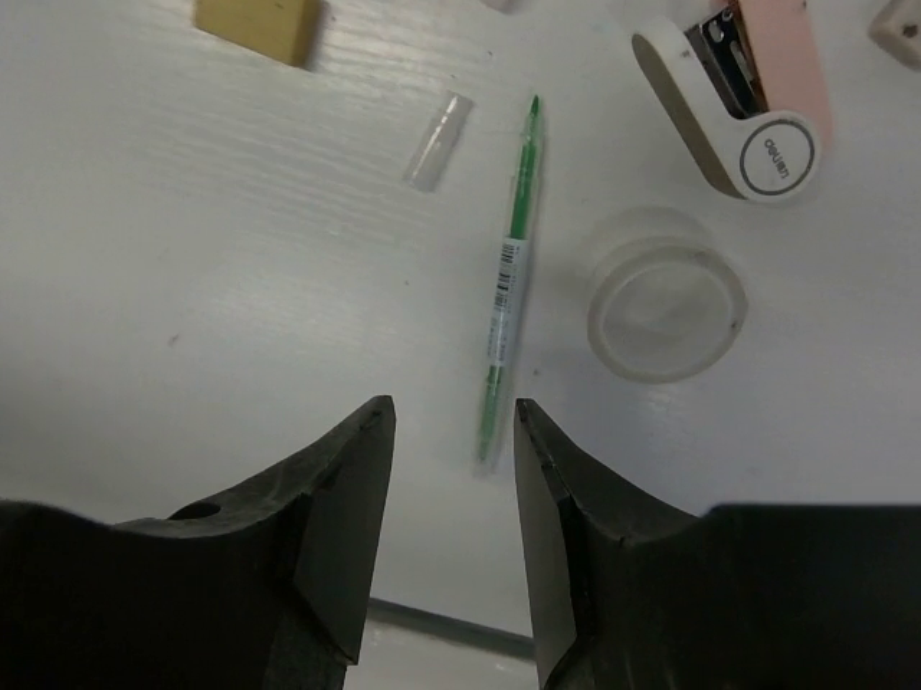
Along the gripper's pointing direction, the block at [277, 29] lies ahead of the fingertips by 10 cm.
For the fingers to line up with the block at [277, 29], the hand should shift 5 cm to the left.
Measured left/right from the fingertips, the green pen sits 2 cm to the right.
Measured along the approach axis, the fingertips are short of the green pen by 7 cm.
